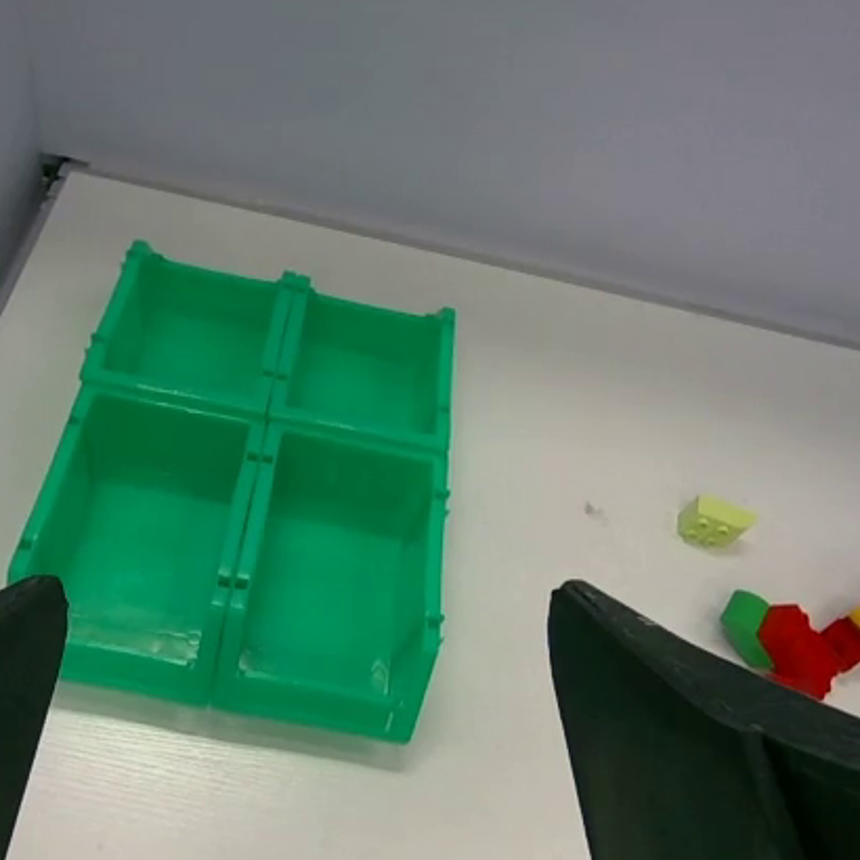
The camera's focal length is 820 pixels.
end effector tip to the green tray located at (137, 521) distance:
42 centimeters.
